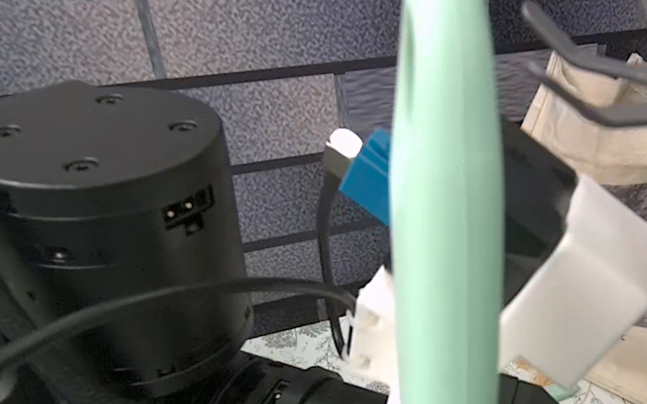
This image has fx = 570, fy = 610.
Looking at this photo, what's the depth of the spot at pixel x=144, y=386? Roughly is fine. Answer in a sentence.
The spot at pixel x=144, y=386 lies at roughly 7 in from the camera.

Tell me the distance between the spot at pixel x=144, y=386 and the spot at pixel x=89, y=6. Roughly is fine. Answer in a sentence.
The distance of the spot at pixel x=144, y=386 from the spot at pixel x=89, y=6 is about 20 in.

Does the gap between the lens and the spot at pixel x=75, y=154 exceed 7.8 in?
no

